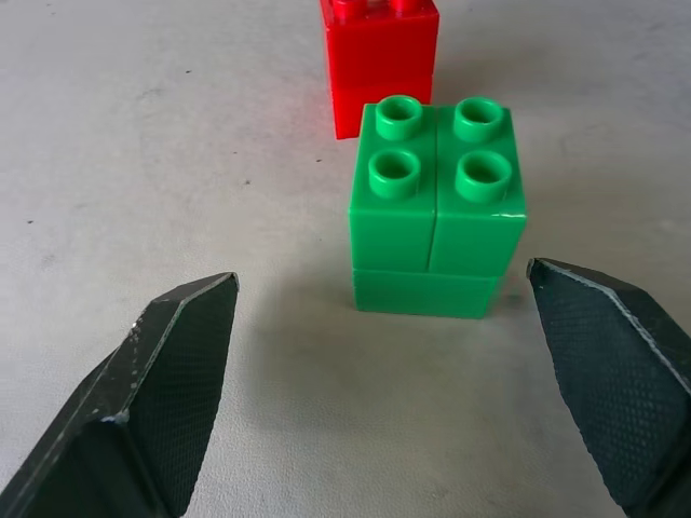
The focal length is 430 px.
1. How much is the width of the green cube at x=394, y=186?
15 millimetres
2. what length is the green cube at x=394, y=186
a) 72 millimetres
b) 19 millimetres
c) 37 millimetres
c
